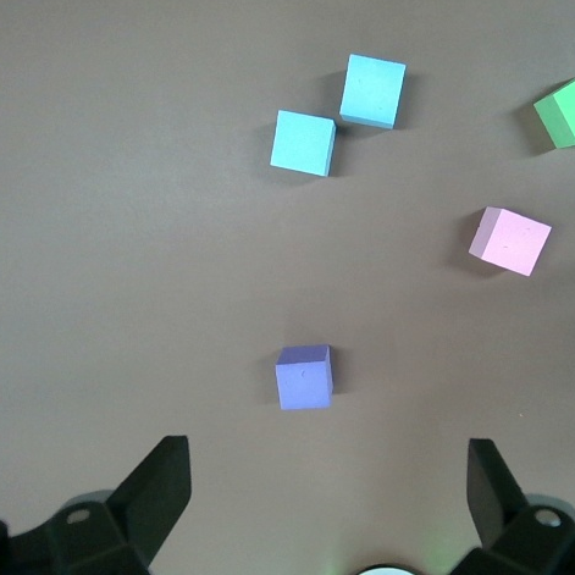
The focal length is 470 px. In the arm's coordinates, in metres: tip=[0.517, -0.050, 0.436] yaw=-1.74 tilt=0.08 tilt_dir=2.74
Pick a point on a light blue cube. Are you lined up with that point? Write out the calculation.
Light blue cube: at (374, 81)
Where the gripper would land: (356, 277)
Error right in the image ≈ 0.023 m
Error up in the image ≈ 0.219 m
Image right, in the arm's axes = (cos(yaw), sin(yaw)) = (cos(-1.74), sin(-1.74)) = (-0.168, -0.986)
Image up, in the arm's axes = (-sin(yaw), cos(yaw)) = (0.986, -0.168)
Move = error right × image right + error up × image up = 0.023 × (-0.168, -0.986) + 0.219 × (0.986, -0.168) = (0.212, -0.059) m
Goal = tip + move = (0.517, -0.050) + (0.212, -0.059) = (0.729, -0.109) m
Length of the move = √(0.212² + (-0.059)²) = 0.220 m
Lined up (within 0.02 m)? 0.220 ≥ 0.02, so no
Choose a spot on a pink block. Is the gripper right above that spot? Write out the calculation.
Pink block: at (509, 239)
Where the gripper would land: (356, 277)
Error right in the image ≈ 0.172 m
Error up in the image ≈ 0.050 m
Image right, in the arm's axes = (cos(yaw), sin(yaw)) = (cos(-1.74), sin(-1.74)) = (-0.168, -0.986)
Image up, in the arm's axes = (-sin(yaw), cos(yaw)) = (0.986, -0.168)
Move = error right × image right + error up × image up = 0.172 × (-0.168, -0.986) + 0.050 × (0.986, -0.168) = (0.020, -0.178) m
Goal = tip + move = (0.517, -0.050) + (0.020, -0.178) = (0.537, -0.228) m
Length of the move = √(0.020² + (-0.178)²) = 0.179 m
Lined up (within 0.02 m)? 0.179 ≥ 0.02, so no
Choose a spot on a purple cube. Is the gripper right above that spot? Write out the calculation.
Purple cube: at (303, 370)
Where the gripper would land: (356, 277)
Error right in the image ≈ -0.064 m
Error up in the image ≈ -0.103 m
Image right, in the arm's axes = (cos(yaw), sin(yaw)) = (cos(-1.74), sin(-1.74)) = (-0.168, -0.986)
Image up, in the arm's axes = (-sin(yaw), cos(yaw)) = (0.986, -0.168)
Move = error right × image right + error up × image up = -0.064 × (-0.168, -0.986) + (-0.103) × (0.986, -0.168) = (-0.091, 0.080) m
Goal = tip + move = (0.517, -0.050) + (-0.091, 0.080) = (0.426, 0.030) m
Length of the move = √((-0.091)² + 0.080²) = 0.121 m
Lined up (within 0.02 m)? 0.121 ≥ 0.02, so no
